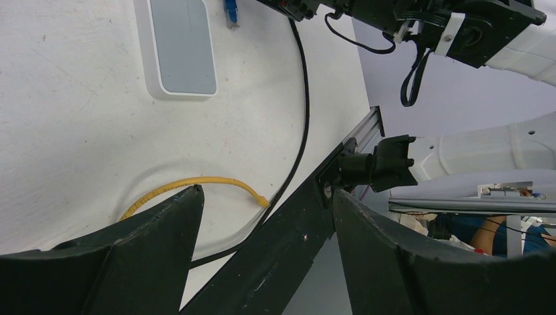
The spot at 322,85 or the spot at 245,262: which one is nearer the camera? The spot at 245,262.
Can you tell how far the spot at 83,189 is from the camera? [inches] 8.6in.
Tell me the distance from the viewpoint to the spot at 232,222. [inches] 13.6in.
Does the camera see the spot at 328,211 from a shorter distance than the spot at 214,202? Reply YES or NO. NO.
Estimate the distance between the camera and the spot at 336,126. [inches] 23.2in.
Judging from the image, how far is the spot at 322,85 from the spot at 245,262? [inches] 14.1in.
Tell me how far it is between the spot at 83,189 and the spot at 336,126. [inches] 18.5in.
